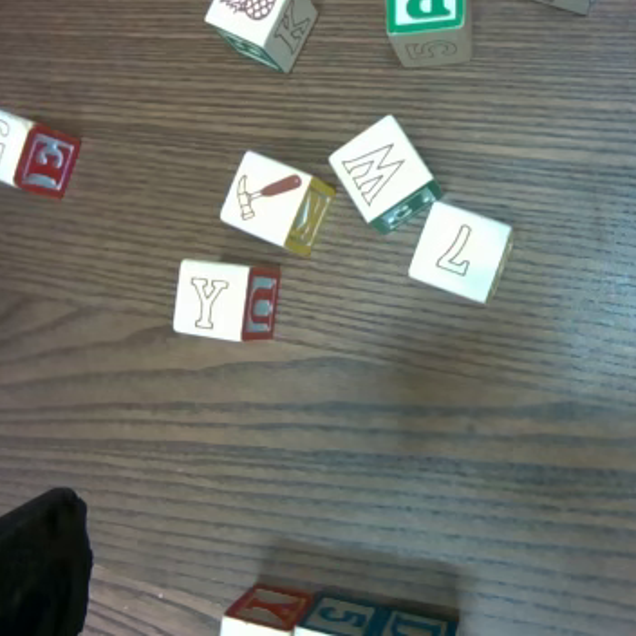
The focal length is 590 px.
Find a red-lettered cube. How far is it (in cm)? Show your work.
Position in the image: (271, 609)
Edge pixels: (228, 609), (306, 609)
Size in pixels = 306 − 228 = 78 px
True size ≈ 3.1 cm
Depth = focal length × true size / size in pixels = 590 × 3.1 / 78 = 23.4 cm
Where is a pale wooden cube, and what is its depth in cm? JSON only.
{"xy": [262, 15], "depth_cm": 23.2}
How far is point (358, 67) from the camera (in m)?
0.25
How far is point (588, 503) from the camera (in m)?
0.23
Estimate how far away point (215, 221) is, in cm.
26.7
